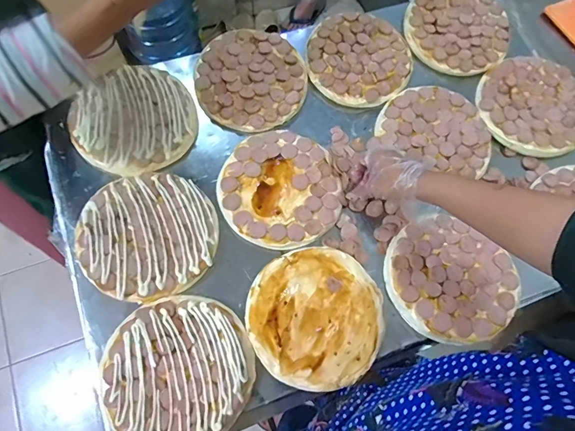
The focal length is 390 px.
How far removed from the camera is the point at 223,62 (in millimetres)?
691

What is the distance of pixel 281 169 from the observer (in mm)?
640

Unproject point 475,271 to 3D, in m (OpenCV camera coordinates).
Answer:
(0.290, 0.087, 0.595)

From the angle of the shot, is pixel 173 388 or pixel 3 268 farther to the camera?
pixel 3 268

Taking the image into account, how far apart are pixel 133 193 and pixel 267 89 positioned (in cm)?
29.1

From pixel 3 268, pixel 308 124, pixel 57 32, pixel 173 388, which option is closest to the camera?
pixel 57 32

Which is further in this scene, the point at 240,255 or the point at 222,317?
the point at 240,255

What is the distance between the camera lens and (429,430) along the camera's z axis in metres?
0.247

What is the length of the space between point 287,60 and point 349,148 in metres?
0.200

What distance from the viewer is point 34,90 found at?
0.429 meters

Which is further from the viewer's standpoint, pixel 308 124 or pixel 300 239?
pixel 308 124

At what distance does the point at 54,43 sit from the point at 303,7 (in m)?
1.569

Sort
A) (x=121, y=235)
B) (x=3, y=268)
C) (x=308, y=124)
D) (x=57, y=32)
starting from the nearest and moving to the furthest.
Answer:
(x=57, y=32), (x=121, y=235), (x=308, y=124), (x=3, y=268)

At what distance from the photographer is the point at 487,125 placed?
693 millimetres

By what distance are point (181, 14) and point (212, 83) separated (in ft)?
3.317

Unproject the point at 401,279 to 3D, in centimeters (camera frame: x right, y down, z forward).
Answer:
(17.2, 9.7, 58.6)

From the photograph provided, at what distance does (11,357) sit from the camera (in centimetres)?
130.4

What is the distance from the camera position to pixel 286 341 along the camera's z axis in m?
0.542

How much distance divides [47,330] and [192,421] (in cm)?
115.4

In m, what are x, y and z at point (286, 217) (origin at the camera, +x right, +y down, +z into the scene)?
(-0.002, 0.004, 0.607)

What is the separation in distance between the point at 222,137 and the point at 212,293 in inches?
10.97

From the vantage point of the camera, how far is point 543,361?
0.281m

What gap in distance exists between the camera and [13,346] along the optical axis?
4.328ft
